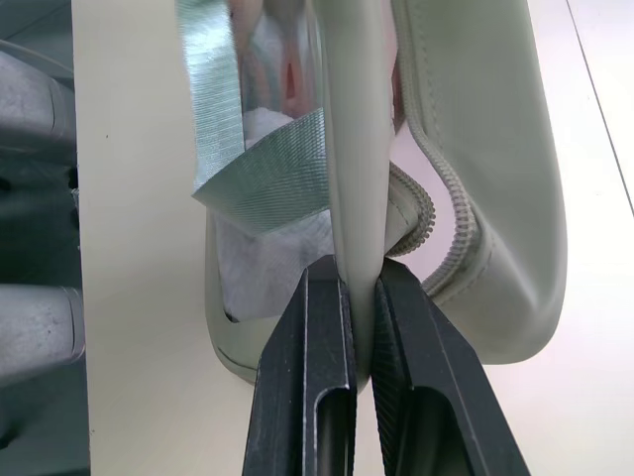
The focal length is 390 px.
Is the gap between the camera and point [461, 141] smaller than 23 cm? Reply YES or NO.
YES.
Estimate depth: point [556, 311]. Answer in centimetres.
9.8
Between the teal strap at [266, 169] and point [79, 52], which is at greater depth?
point [79, 52]
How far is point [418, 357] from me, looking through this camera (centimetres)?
6.1
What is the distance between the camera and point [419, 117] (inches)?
4.8
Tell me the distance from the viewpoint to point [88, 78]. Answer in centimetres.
22.9
